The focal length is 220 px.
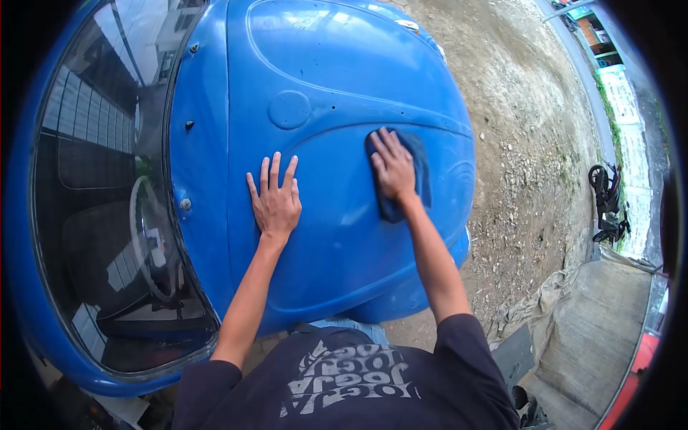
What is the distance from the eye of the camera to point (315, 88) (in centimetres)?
41.5

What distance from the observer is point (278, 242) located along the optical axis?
41.5 cm

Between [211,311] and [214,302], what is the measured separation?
0.029 metres

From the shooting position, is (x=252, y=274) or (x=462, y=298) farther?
(x=252, y=274)

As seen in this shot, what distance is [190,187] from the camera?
1.234ft

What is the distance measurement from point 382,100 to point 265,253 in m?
0.442

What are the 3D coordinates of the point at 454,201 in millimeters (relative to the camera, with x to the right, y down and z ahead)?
(381, -74, 675)

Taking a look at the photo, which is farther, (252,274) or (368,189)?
(368,189)

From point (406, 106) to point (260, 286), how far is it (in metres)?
0.545

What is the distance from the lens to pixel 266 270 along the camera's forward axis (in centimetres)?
39.1

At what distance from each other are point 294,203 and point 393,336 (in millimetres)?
1607

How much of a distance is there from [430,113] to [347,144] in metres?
0.286

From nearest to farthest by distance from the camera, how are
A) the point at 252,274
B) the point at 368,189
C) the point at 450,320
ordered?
the point at 450,320 → the point at 252,274 → the point at 368,189

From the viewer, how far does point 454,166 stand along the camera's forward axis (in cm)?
64.0

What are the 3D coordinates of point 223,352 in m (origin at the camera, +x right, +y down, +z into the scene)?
(-0.200, 0.218, 0.285)

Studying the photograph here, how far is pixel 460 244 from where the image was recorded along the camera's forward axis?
918mm

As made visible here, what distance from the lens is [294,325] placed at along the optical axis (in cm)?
53.3

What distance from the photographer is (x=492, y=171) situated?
1608 millimetres

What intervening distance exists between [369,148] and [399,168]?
0.083 metres

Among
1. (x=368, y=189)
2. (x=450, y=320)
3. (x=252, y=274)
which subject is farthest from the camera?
(x=368, y=189)

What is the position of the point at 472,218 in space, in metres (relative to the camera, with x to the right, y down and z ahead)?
(1.099, -0.047, 1.621)

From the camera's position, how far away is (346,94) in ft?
1.450

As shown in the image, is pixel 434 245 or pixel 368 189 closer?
pixel 434 245
